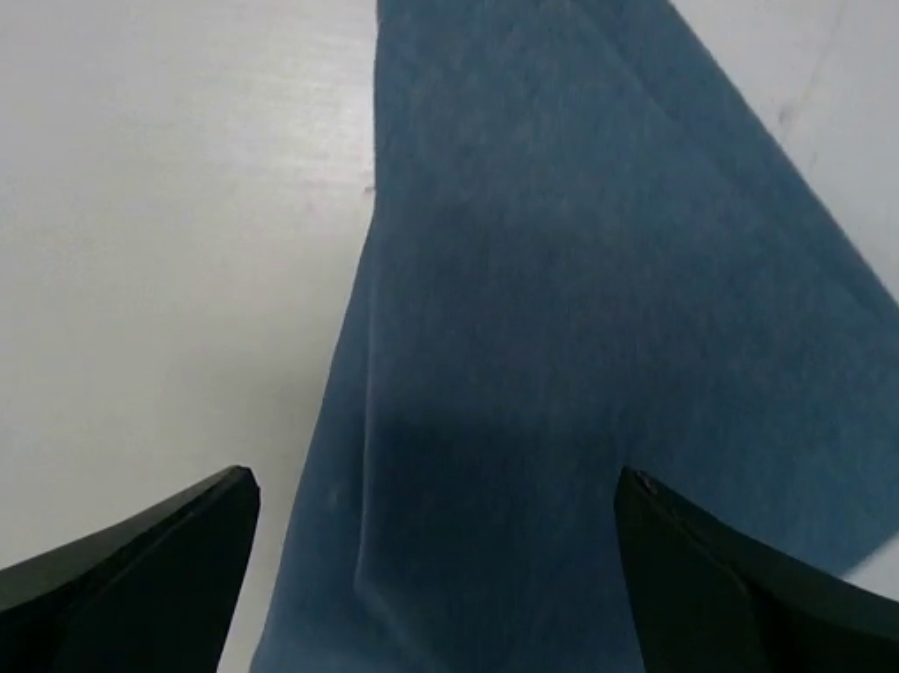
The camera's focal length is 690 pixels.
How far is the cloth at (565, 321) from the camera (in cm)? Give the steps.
Actual size ≈ 19.9 cm
Opposite edges: (279, 574), (772, 141)
Size in pixels = √((772 - 279)² + (574 - 141)²) = 656 px
Depth = focal length · actual size / size in pixels = 690 · 19.9 / 656 = 20.9 cm
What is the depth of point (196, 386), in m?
0.226
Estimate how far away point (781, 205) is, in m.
0.198
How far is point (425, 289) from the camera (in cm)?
20.7
